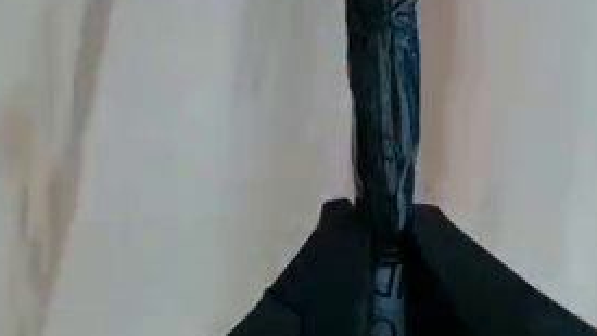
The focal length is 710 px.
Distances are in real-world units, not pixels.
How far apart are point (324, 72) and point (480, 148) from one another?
0.178 feet

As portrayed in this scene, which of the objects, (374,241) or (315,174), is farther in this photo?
(315,174)

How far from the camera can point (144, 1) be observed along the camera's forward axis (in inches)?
8.36

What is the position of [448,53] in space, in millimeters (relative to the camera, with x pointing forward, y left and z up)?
(218, -47, 36)

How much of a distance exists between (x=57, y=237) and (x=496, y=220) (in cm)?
13.3

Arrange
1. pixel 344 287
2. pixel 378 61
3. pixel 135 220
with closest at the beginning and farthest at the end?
pixel 344 287, pixel 378 61, pixel 135 220

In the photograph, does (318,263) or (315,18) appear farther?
(315,18)

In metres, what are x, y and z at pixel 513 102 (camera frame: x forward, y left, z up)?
(0.219, -0.068, 0.021)

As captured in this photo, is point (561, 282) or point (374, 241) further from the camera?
point (561, 282)

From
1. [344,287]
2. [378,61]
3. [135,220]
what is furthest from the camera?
[135,220]

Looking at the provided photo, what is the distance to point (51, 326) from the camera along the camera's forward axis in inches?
8.26

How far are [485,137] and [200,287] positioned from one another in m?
0.10

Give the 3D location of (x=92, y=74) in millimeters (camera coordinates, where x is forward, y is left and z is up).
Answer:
(211, 62, 28)

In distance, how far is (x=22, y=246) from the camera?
0.21 meters

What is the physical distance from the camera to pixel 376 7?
0.10 m

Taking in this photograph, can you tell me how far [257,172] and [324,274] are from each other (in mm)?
136

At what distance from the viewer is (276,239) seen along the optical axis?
21.4 cm

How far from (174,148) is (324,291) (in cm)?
14.5

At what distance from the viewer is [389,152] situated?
0.10m

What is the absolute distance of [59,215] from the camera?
21.0 cm

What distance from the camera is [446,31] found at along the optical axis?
0.22 metres

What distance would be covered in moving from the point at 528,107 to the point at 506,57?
0.02m

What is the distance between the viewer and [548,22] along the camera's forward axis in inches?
8.66
